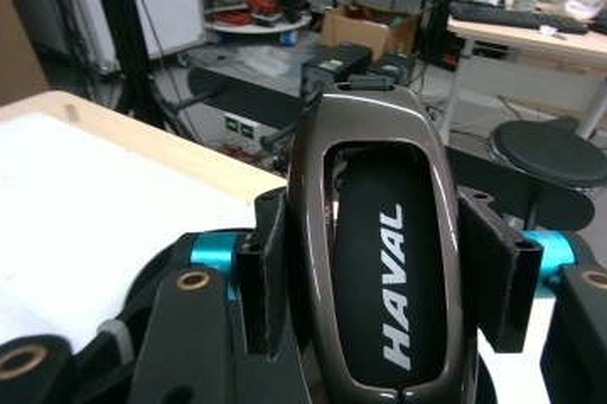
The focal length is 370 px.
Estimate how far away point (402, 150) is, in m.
0.096
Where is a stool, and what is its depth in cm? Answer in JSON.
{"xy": [553, 154], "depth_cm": 94.7}
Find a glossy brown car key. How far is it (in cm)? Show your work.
Pixel: (378, 253)
Edges: (290, 248), (457, 240)
Apparent size = √((457 - 290)² + (248 - 240)²) = 167 px
True size ≈ 3.9 cm
Depth = focal length · true size / apparent size = 370 · 3.9 / 167 = 8.6 cm
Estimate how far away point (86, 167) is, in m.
0.455
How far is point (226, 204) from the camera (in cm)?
42.2
